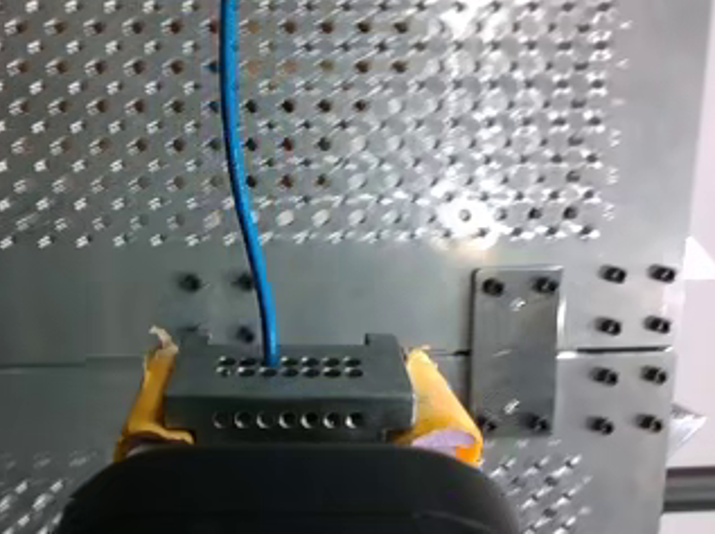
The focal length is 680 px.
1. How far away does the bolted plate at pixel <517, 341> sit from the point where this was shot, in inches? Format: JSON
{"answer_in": 15.3}
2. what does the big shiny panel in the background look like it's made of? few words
Bare grey metal
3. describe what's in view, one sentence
A dark block with two rows of holes sits between two yellow-covered fingers, with a blue cable running up from it across a grey metal surface covered in holes and bolts.
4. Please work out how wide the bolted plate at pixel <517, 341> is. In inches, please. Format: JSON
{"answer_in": 1.9}
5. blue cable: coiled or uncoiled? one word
Uncoiled
